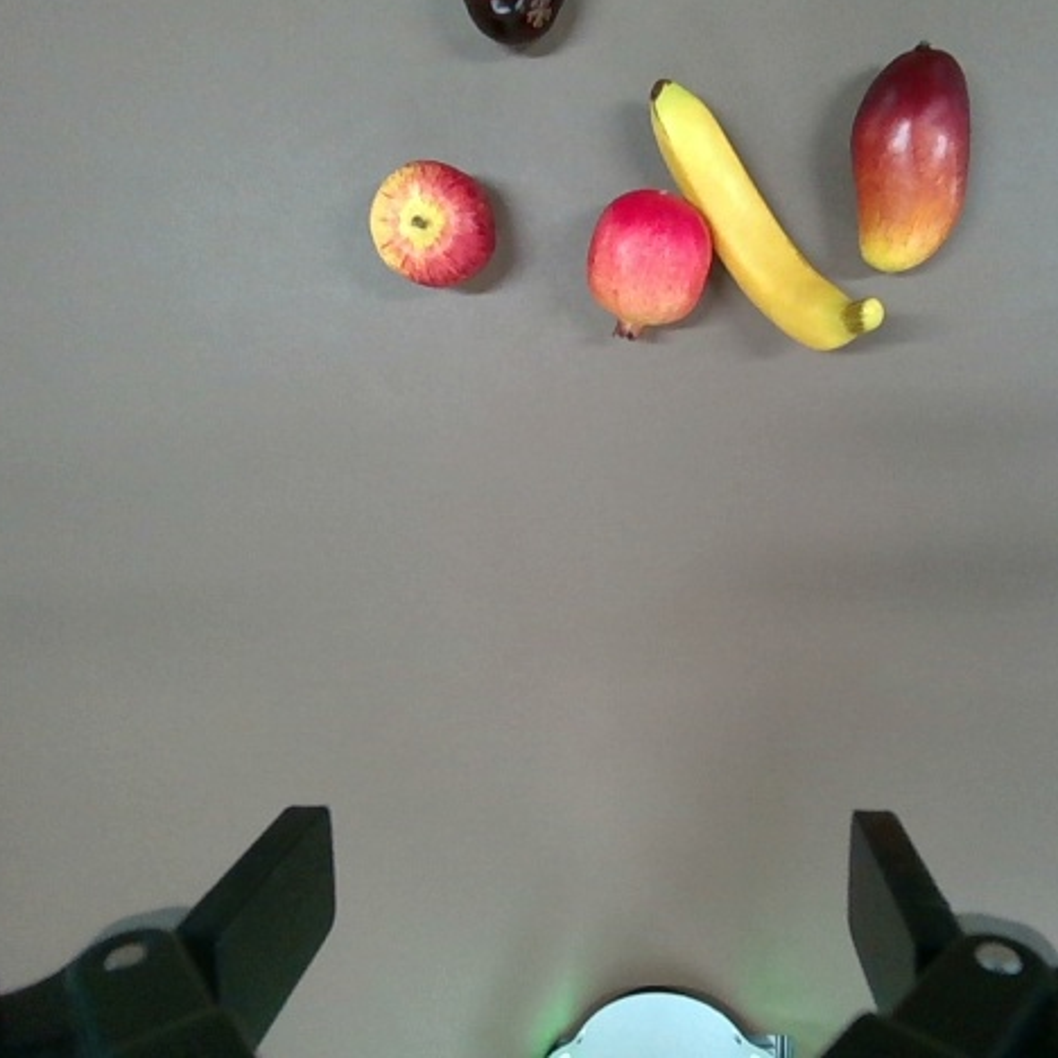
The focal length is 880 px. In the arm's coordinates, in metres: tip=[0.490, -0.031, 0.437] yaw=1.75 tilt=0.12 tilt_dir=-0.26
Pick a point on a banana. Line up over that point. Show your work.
Banana: pixel (799, 299)
Where the gripper would land: (666, 486)
Error right in the image ~ 0.083 m
Error up in the image ~ 0.119 m
Image right, in the arm's axes = (cos(yaw), sin(yaw)) = (cos(1.75), sin(1.75)) = (-0.178, 0.984)
Image up, in the arm's axes = (-sin(yaw), cos(yaw)) = (-0.984, -0.178)
Move = error right * image right + error up * image up = 0.083 * (-0.178, 0.984) + 0.119 * (-0.984, -0.178) = (-0.132, 0.060) m
Target = tip + move = (0.490, -0.031) + (-0.132, 0.060) = (0.358, 0.029) m
Length of the move = sqrt((-0.132)**2 + 0.060**2) = 0.145 m
Already lined up (within 0.02 m)? 0.145 >= 0.02, so no
